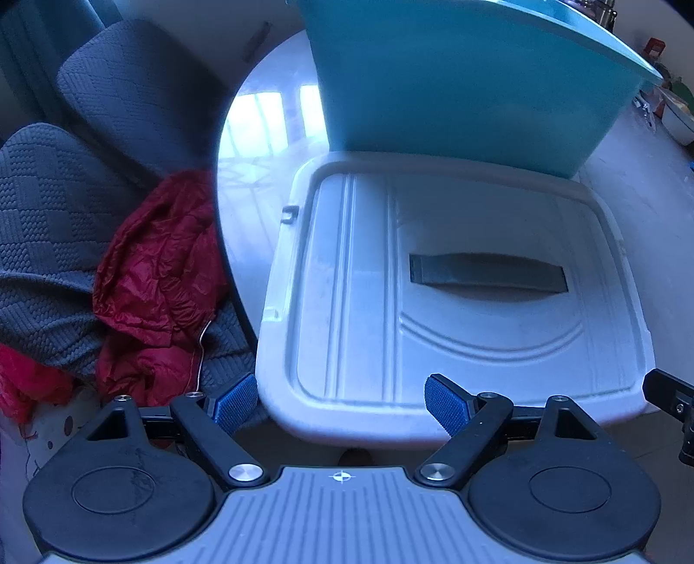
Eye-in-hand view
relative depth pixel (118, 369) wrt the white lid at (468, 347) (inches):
11.3
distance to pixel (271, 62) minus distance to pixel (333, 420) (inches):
9.3
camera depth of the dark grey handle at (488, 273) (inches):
8.6
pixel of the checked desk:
not in the image
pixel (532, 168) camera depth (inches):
10.1
